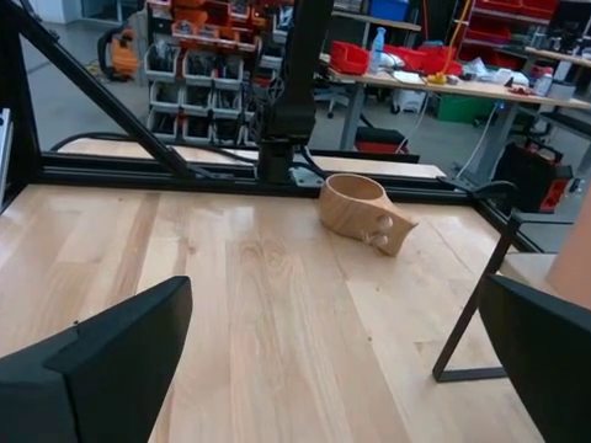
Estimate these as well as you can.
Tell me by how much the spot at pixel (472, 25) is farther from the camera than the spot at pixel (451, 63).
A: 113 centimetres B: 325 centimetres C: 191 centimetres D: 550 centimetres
C
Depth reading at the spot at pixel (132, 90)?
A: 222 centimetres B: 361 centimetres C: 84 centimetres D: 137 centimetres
B
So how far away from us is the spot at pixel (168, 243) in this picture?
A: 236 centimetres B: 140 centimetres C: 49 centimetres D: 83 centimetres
C
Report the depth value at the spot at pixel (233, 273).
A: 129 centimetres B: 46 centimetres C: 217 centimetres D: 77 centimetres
B
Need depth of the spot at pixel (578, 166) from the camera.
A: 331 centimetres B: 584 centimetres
A
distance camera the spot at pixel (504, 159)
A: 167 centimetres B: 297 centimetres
B
